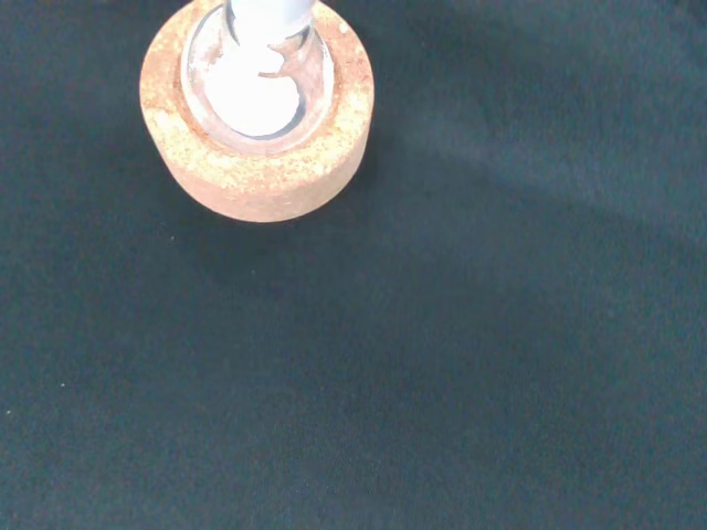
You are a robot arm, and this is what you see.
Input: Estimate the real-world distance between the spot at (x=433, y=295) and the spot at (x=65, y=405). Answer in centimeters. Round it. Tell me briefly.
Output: Straight line: 13 cm.
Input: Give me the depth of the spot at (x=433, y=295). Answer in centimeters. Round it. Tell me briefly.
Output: Maybe 25 cm.
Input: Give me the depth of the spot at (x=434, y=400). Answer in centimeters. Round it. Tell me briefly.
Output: The camera is 24 cm from the spot at (x=434, y=400).
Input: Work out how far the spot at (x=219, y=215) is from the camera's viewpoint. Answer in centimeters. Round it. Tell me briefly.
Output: 25 cm, roughly.
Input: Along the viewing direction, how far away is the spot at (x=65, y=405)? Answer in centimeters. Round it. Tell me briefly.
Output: 23 cm from the camera.
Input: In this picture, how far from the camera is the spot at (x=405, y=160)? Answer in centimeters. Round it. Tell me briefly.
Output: 26 cm from the camera.
